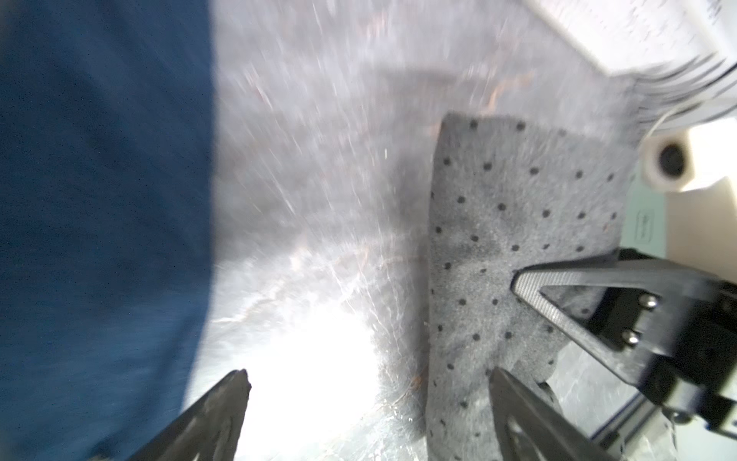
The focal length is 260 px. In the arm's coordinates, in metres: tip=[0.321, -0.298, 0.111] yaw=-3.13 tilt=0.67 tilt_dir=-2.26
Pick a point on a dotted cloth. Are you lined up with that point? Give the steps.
Dotted cloth: pixel (528, 196)
Spot straight below the gripper: (305, 314)
Error right in the image ≈ 0.098 m
Error up in the image ≈ 0.070 m
Image right, in the arm's axes = (cos(yaw), sin(yaw)) = (cos(-3.13), sin(-3.13)) = (-1.000, -0.012)
Image up, in the arm's axes = (-sin(yaw), cos(yaw)) = (0.012, -1.000)
Move = error right · image right + error up · image up = 0.098 · (-1.000, -0.012) + 0.070 · (0.012, -1.000) = (-0.097, -0.071) m
Target = tip + move = (0.321, -0.298) + (-0.097, -0.071) = (0.224, -0.369) m
Distance to move = √((-0.097)² + (-0.071)²) = 0.120 m
Lined up (within 0.02 m)? 0.120 ≥ 0.02, so no
